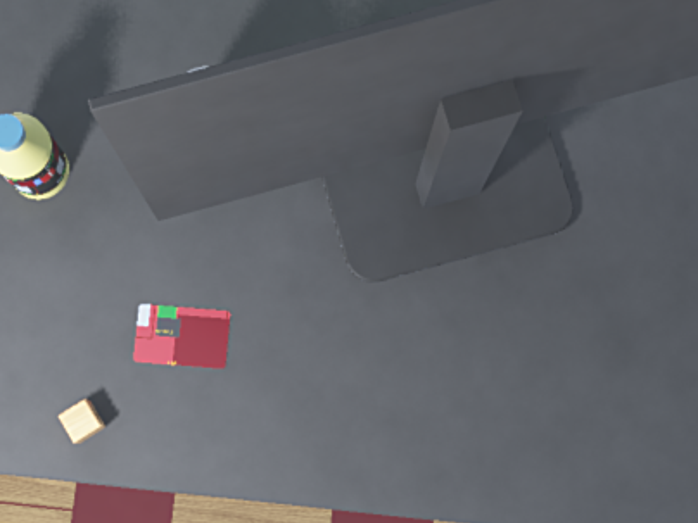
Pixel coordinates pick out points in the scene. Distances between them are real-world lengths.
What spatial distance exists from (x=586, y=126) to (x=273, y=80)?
20.27 inches

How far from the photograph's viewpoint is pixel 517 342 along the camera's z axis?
1.204 m

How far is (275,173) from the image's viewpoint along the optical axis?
1.036 meters

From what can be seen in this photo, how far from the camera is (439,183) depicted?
3.684 feet

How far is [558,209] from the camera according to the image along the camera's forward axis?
121.7cm

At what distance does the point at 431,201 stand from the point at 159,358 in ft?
0.952

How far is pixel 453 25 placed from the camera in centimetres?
80.0

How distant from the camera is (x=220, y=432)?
1184 mm

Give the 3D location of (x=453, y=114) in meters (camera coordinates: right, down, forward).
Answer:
(0.077, -0.108, 0.951)

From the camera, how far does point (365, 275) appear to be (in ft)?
3.945

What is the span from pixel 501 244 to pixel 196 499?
0.844m

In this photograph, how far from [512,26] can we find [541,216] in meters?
0.401

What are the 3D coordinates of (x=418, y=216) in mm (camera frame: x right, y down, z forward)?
(65, -42, 1213)

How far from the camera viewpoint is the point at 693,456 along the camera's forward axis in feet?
3.903
